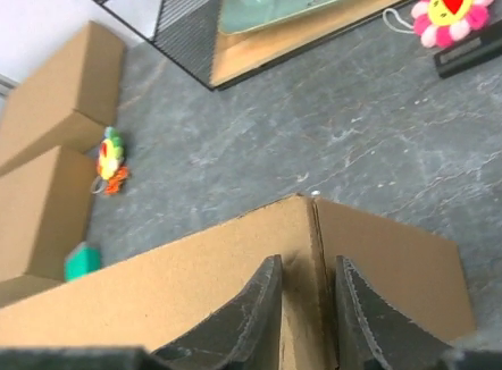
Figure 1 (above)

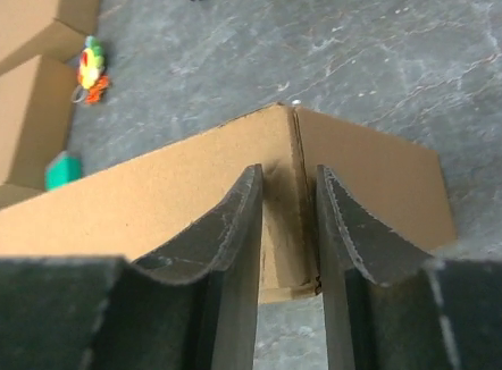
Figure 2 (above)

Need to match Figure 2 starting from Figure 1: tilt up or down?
Down
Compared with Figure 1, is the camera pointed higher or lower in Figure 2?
Lower
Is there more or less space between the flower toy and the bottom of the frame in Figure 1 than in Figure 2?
Less
